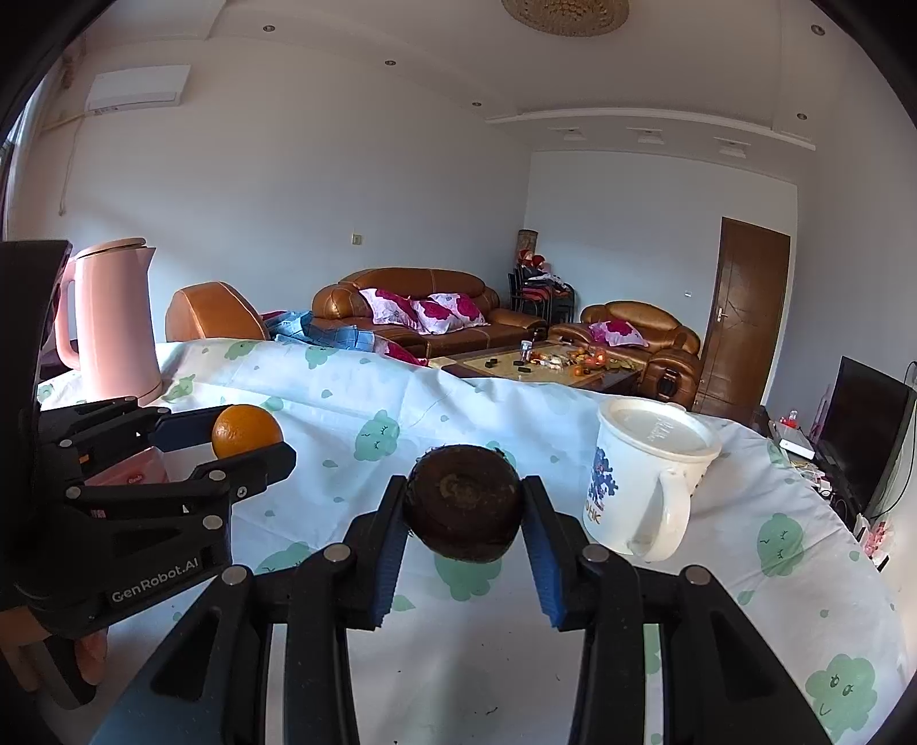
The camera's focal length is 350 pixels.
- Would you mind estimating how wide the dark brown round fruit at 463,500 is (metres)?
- 0.04 metres
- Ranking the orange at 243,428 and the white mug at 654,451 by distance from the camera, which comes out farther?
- the white mug
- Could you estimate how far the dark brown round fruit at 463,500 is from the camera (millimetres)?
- 103 millimetres
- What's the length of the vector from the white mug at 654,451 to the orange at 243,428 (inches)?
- 9 inches
